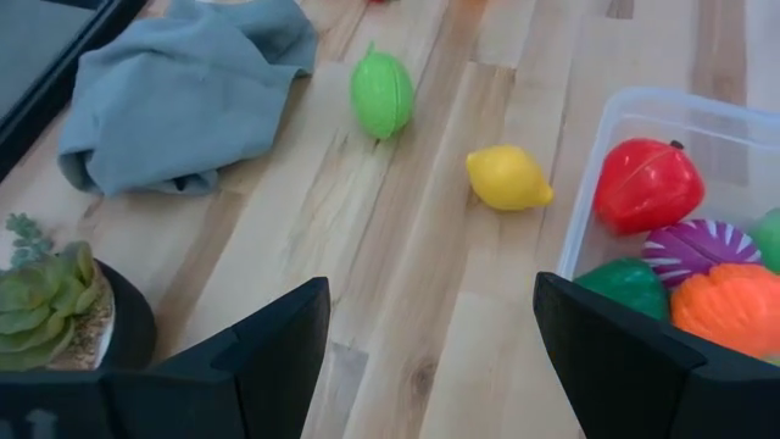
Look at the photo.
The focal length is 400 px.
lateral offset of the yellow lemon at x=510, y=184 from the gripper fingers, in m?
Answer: 0.064m to the right
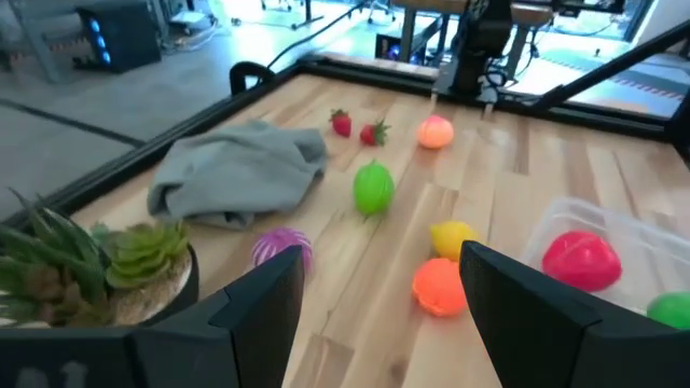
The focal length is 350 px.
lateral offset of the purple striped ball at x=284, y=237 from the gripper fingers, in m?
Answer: 0.071m to the left
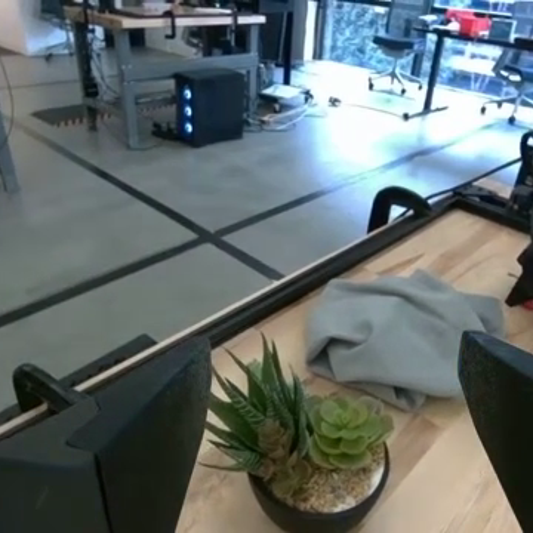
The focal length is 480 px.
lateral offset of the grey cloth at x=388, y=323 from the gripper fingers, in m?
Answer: 0.085m to the right
